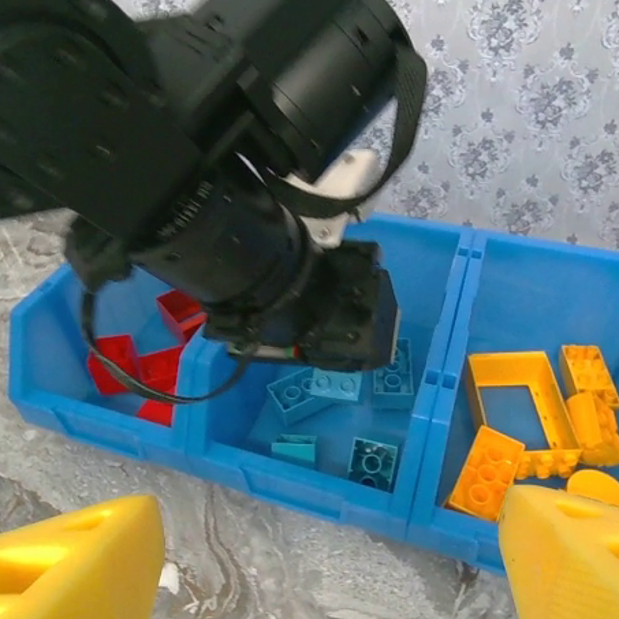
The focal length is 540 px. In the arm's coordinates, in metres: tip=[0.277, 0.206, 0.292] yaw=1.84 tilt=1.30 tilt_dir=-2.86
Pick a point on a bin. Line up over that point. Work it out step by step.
Bin: at (297, 469)
Spot straight below the gripper: below the picture
Error right in the picture ≈ -0.030 m
Error up in the picture ≈ 0.150 m
Picture right, in the arm's axes = (cos(yaw), sin(yaw)) = (cos(1.84), sin(1.84)) = (-0.266, 0.964)
Picture up, in the arm's axes = (-sin(yaw), cos(yaw)) = (-0.964, -0.266)
Move = error right × picture right + error up × picture up = -0.030 × (-0.266, 0.964) + 0.150 × (-0.964, -0.266) = (-0.137, -0.069) m
New position = tip + move = (0.277, 0.206) + (-0.137, -0.069) = (0.140, 0.137) m
Distance to move = √((-0.137)² + (-0.069)²) = 0.153 m
Already lined up (within 0.02 m)? 0.153 ≥ 0.02, so no
